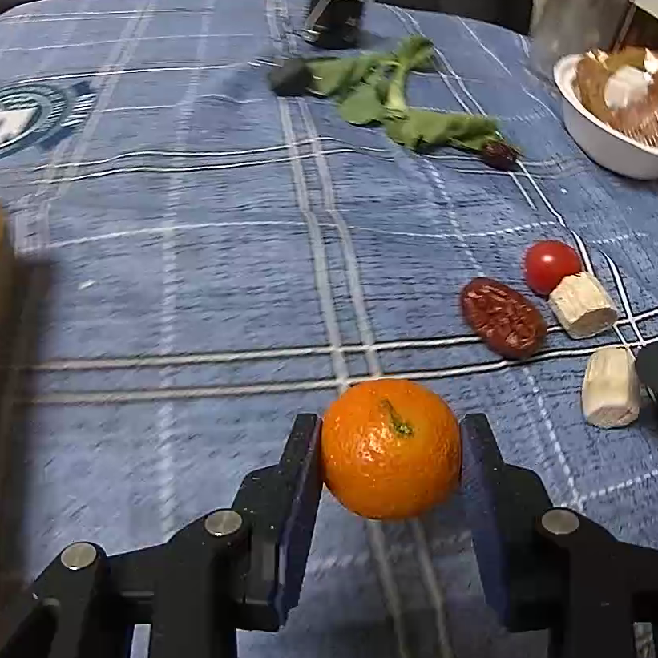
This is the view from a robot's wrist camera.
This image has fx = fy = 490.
Q: If something is placed just left of the orange @ <392, 441> in the picture, is it on the side of the orange @ <392, 441> that faces the wrinkled red date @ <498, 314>?
A: no
Q: To wedge a folded napkin into the gap between the orange @ <392, 441> and the wrinkled red date, which side of the orange @ <392, 441> should it go against, from the camera's view: right or left?
A: right
Q: If the orange @ <392, 441> and the wrinkled red date were towed in a line straight toward the camera, would the orange @ <392, 441> be in front?
A: yes
Q: With focus locked on the orange @ <392, 441>, does the wrinkled red date sit behind the focus or in front of the focus?
A: behind the focus
